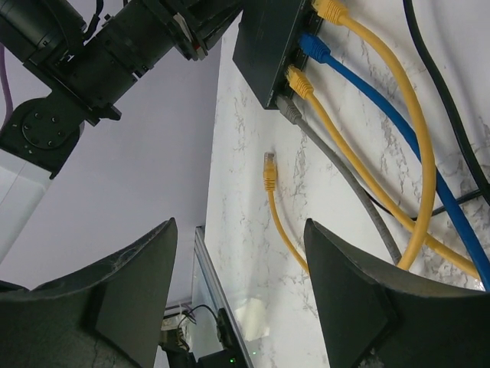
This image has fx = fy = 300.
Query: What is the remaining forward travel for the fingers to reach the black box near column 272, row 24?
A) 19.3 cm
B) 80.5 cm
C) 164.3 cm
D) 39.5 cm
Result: A
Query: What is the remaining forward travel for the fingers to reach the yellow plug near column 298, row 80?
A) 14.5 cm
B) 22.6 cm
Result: A
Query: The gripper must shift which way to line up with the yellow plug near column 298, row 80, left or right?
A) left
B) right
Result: B
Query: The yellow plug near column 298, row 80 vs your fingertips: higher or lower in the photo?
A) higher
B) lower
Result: A
